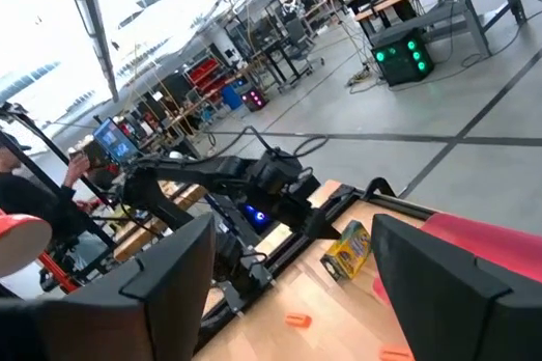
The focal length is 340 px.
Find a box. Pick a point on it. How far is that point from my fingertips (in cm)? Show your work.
Where the fingertips would meet: at (298, 230), depth ≈ 10.9 cm
Box: at (344, 258), depth ≈ 67.3 cm
Forward = object depth - fingertip depth = 67.3 - 10.9 = 56.4 cm
Right of the fingertips ≈ 14.6 cm
Down from the fingertips ≈ 15.3 cm
Total distance = √(forward² + right² + down²) = √(56.4² + 14.6² + 15.3²) = 60.2 cm
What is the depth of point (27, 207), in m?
1.94
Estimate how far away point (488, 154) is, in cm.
198.8
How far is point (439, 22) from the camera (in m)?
3.32
